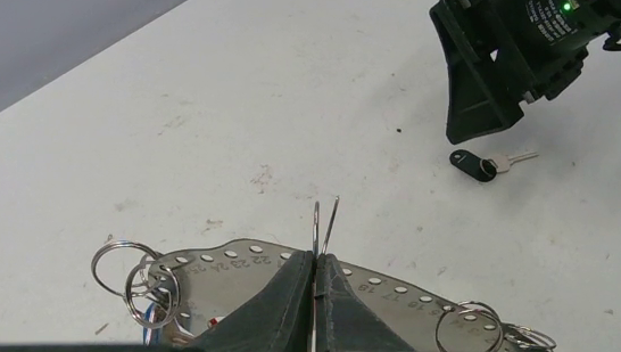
Which is closest to the camera between the point at (68, 26) and the point at (273, 166)?
the point at (273, 166)
From this vantage point, how far off is the point at (617, 204)?
41.0 cm
Which object has the greater depth, the point at (332, 213) or the point at (159, 50)?
the point at (159, 50)
